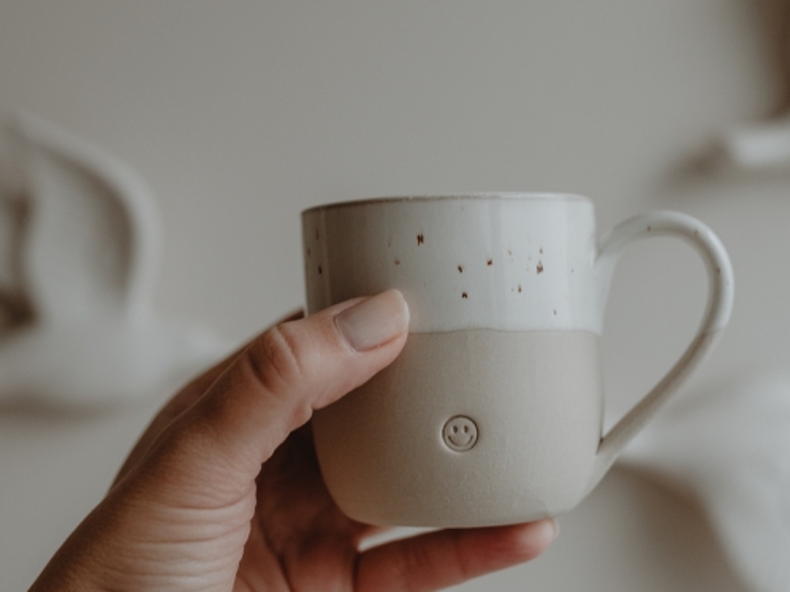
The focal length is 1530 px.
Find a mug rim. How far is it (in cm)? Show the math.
Position in the image: (451, 195)
Opposite edges: (303, 211), (588, 198)
Span in the image = √((588 - 303)² + (211 - 198)²) = 285 px
Actual span ≈ 8.1 cm
Distance from the camera = focal length · actual span / span in the image = 1530 · 8.1 / 285 = 43.5 cm
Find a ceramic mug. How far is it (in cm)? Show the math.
Position in the image: (483, 352)
Opposite edges: (334, 497), (676, 212)
Span in the image = √((676 - 334)² + (497 - 212)²) = 445 px
Actual span ≈ 12.9 cm
Distance from the camera = focal length · actual span / span in the image = 1530 · 12.9 / 445 = 44.4 cm
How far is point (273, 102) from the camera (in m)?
0.608
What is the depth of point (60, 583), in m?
0.451
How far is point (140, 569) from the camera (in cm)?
45.1
